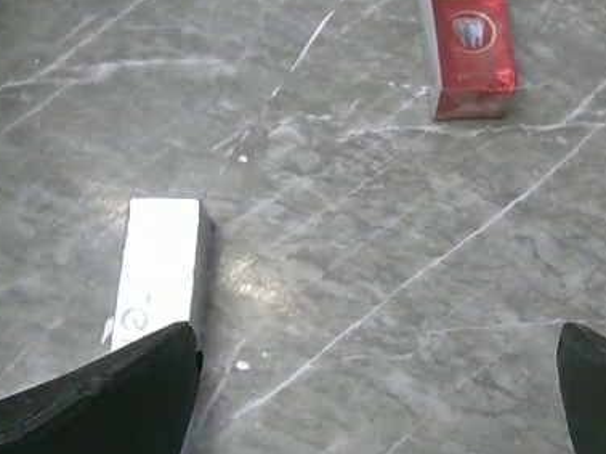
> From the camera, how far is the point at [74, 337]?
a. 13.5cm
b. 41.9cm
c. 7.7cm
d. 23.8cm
b. 41.9cm
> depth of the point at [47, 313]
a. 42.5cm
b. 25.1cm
a. 42.5cm
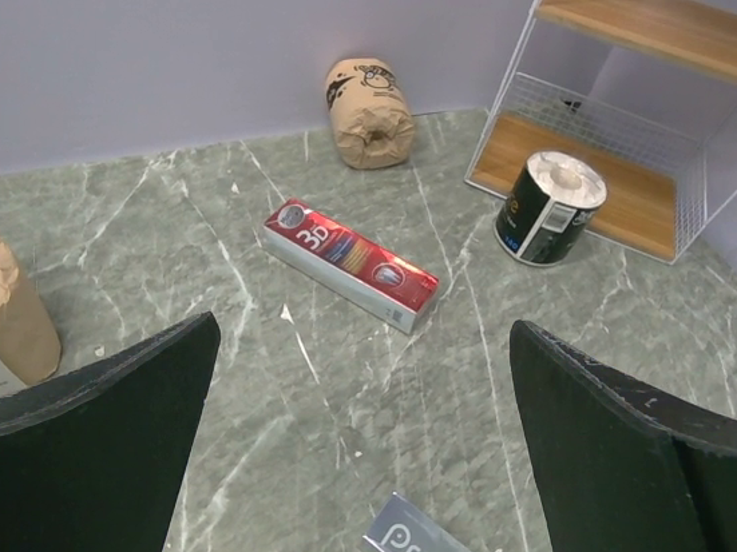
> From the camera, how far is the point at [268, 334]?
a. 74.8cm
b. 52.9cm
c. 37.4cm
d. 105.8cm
b. 52.9cm
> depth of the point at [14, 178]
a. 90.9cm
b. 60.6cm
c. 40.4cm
b. 60.6cm
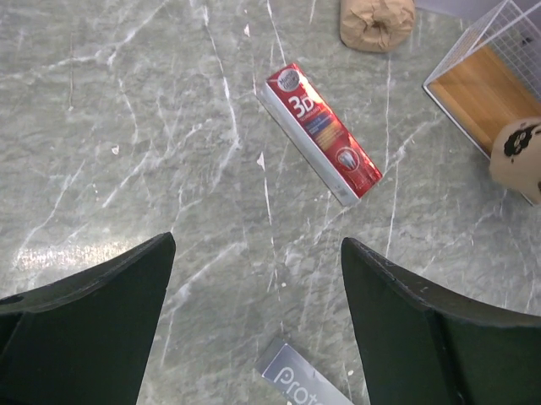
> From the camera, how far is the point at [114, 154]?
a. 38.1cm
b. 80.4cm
a. 38.1cm
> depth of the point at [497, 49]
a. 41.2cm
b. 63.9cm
b. 63.9cm
